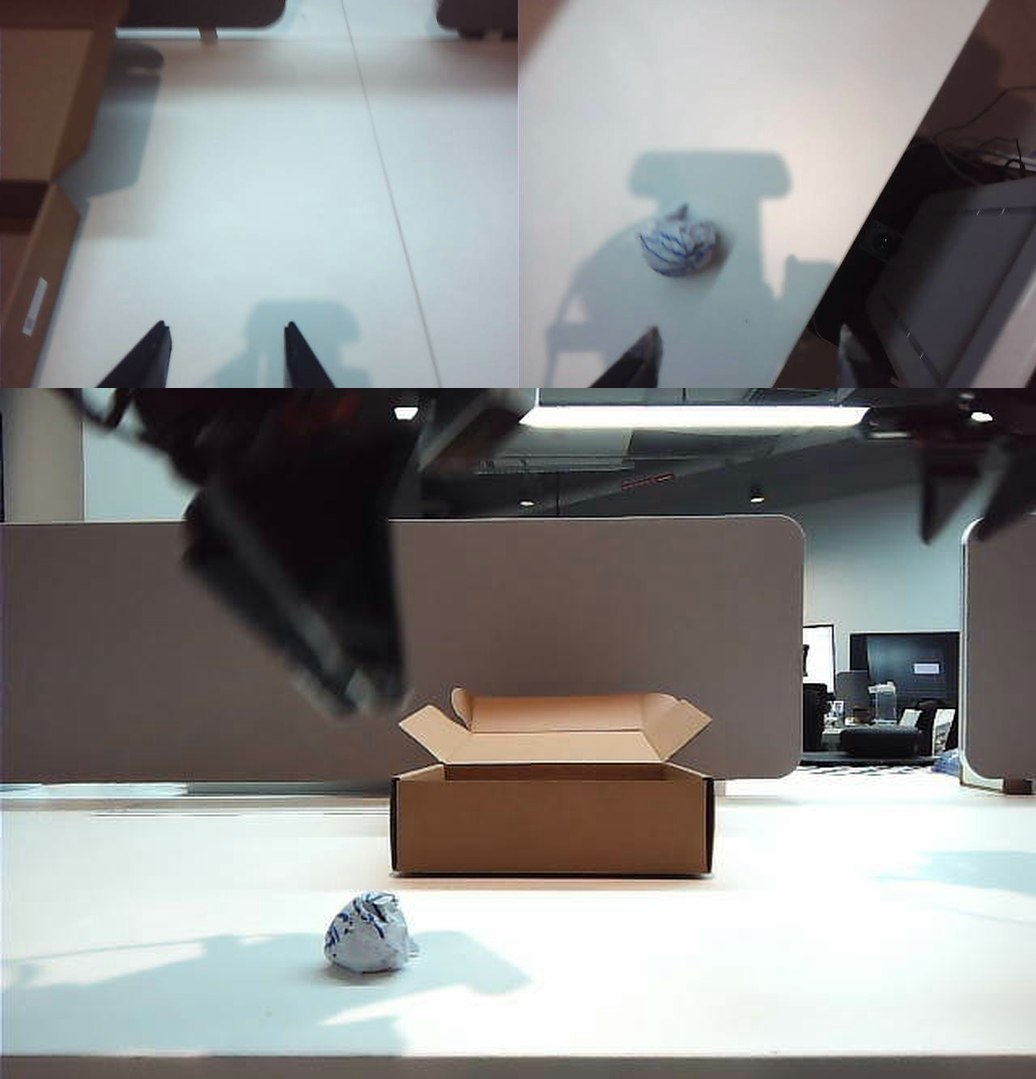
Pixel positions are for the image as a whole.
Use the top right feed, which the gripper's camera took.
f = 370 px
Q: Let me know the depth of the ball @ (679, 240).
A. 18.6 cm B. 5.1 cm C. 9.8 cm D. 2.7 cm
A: A
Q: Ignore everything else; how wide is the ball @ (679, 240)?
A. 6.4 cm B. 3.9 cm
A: B
